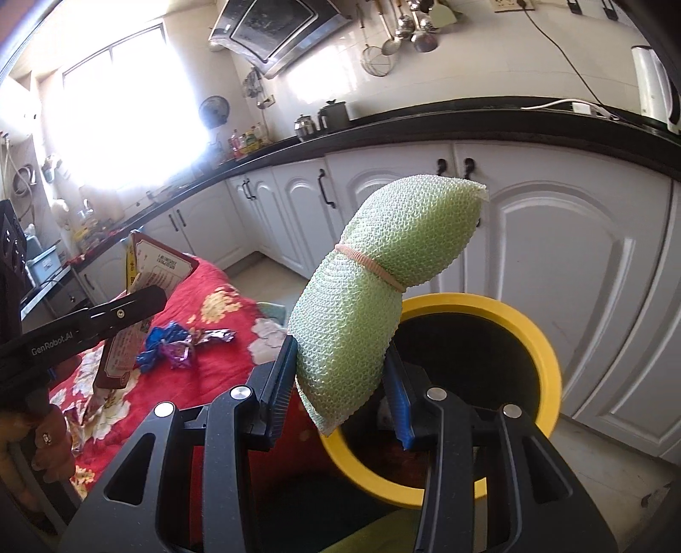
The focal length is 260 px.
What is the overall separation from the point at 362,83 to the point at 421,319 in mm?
1219

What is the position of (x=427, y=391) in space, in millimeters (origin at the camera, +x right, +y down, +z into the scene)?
(30, 37, 78)

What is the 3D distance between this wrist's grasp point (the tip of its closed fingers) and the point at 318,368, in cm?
3.3

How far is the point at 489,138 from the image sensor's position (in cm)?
31.9

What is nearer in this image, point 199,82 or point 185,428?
point 185,428

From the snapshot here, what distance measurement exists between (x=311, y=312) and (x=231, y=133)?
2.444 metres

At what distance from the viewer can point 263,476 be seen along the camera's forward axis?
0.743 ft

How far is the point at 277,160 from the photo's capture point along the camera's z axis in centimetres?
87.9

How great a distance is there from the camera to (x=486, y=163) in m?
0.353

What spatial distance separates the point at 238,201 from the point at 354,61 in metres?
1.143

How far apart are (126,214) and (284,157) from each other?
5.975 feet

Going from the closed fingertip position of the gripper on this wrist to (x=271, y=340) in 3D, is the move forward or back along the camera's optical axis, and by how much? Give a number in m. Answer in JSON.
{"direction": "forward", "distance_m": 0.167}

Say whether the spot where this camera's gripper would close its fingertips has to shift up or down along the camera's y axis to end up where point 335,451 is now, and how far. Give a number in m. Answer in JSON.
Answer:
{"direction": "down", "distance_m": 0.129}

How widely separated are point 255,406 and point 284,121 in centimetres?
205.1

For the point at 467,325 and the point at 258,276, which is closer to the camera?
the point at 467,325

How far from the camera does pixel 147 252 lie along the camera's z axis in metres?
0.143

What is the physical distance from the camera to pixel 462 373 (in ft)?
1.208

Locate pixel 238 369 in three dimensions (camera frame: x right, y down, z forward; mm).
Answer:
(-111, 99, 260)

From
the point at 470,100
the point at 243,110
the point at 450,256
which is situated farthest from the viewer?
the point at 243,110

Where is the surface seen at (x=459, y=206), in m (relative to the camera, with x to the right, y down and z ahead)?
(0.047, -0.029, 0.092)

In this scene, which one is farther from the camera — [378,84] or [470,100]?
[378,84]

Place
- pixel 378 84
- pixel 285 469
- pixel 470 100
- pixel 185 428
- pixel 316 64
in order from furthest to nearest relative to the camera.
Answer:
pixel 316 64, pixel 378 84, pixel 470 100, pixel 285 469, pixel 185 428

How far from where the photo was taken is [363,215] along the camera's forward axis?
125 mm

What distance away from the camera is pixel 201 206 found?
1.574m

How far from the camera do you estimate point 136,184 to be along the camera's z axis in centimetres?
161.8

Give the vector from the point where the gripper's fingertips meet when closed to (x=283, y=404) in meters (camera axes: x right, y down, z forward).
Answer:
(-0.020, 0.007, -0.047)

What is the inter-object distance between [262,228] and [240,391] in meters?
1.540
